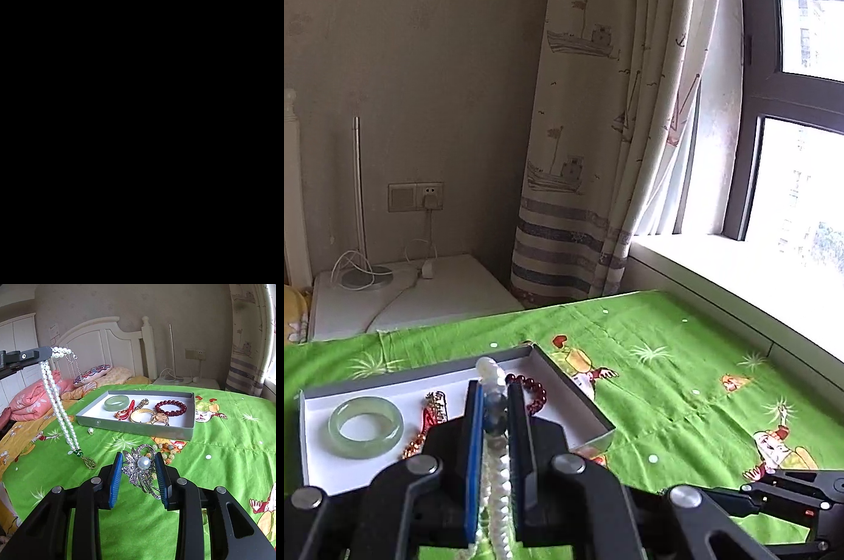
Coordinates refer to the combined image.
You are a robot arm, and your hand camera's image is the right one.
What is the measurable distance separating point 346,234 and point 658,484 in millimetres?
1044

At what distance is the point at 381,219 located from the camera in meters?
1.025

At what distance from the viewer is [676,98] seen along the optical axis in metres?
0.697

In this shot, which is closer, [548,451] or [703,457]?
[548,451]

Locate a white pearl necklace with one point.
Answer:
(497, 484)

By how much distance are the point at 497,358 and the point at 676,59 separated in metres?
0.628

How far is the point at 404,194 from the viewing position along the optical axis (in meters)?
1.042

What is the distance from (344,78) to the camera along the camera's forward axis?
806 millimetres

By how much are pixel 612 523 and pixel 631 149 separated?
771 mm

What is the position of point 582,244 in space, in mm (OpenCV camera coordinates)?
(50, -95, 996)

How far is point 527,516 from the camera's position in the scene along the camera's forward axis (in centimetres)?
6.1

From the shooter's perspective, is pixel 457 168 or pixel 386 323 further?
pixel 457 168

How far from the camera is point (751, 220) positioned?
1040 mm

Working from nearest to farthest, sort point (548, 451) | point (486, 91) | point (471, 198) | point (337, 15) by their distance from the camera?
point (548, 451) < point (337, 15) < point (486, 91) < point (471, 198)

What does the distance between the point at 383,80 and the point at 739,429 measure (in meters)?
1.142

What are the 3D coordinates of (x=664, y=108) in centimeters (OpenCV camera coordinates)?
(20.8, -33.1, 66.2)

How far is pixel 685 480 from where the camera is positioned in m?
0.331

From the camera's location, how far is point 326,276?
0.942 m
